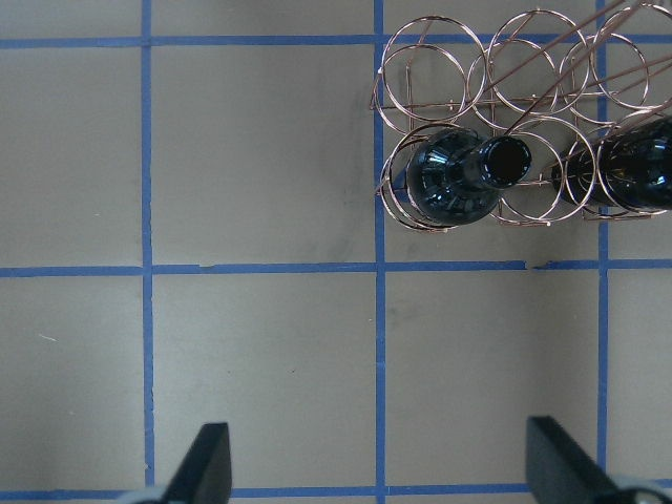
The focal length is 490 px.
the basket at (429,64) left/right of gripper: right
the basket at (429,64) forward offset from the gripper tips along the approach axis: 37.2 centimeters
